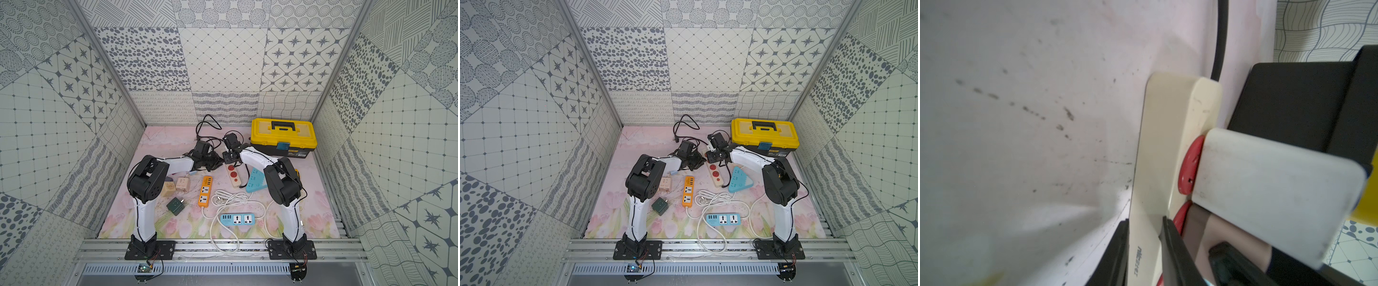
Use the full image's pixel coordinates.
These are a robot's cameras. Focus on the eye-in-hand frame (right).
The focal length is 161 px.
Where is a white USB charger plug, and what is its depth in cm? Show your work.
Location: (1267, 193)
Edge pixels: (1247, 232), (1294, 146)
Apparent size = √((1294 − 1247)² + (232 − 146)²) = 98 px
Actual size ≈ 4.4 cm
Depth = focal length × actual size ÷ apparent size = 161 × 4.4 ÷ 98 = 7.2 cm
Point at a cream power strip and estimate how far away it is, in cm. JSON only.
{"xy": [1163, 138], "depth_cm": 8.2}
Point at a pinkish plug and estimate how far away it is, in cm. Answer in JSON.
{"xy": [1217, 232], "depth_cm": 9.0}
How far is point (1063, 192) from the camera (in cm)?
6.7
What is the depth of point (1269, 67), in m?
0.226
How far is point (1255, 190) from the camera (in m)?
0.077
